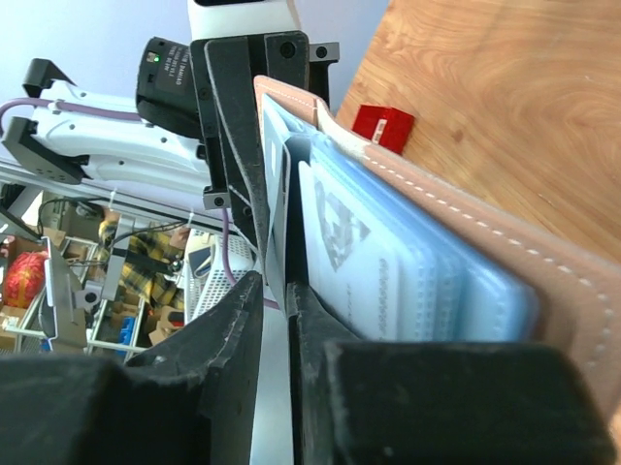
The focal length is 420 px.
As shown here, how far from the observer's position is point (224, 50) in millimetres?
202

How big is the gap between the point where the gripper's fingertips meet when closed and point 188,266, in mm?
1098

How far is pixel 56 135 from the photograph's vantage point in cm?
38.0

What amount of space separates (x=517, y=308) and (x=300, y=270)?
0.297ft

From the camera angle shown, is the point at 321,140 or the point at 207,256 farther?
the point at 207,256

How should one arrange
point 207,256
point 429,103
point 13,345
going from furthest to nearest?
point 13,345, point 207,256, point 429,103

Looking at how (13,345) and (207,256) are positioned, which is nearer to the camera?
(207,256)

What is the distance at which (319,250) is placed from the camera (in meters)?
0.120

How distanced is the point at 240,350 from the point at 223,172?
0.164m

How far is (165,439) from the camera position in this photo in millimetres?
53

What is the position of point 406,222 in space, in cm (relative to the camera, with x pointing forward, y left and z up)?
(8.4, -1.9, 0.2)

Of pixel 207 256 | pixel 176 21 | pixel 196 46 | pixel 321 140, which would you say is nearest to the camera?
pixel 321 140

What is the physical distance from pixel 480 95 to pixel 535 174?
118 millimetres

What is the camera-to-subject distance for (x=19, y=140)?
1.221ft

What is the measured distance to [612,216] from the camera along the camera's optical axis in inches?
10.22

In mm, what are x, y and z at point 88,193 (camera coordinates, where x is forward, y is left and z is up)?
(791, 434, 77)

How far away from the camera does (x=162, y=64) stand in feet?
0.911

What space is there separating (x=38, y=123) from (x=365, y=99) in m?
0.445

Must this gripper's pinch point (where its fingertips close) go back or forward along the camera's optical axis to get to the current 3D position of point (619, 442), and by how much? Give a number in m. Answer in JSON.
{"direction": "forward", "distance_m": 0.078}

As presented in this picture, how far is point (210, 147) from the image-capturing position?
236 mm

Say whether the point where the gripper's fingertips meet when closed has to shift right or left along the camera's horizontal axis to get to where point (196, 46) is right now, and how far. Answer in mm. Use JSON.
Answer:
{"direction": "left", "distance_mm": 45}

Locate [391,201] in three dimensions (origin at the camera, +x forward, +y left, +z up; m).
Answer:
(0.091, -0.017, 0.007)

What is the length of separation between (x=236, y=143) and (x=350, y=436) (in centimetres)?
18.2

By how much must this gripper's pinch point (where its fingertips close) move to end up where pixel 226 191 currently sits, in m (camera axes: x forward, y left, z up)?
(0.097, 0.037, 0.042)

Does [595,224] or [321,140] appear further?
[595,224]

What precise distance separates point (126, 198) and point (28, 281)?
165.26 inches

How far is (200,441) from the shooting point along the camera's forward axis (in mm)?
61
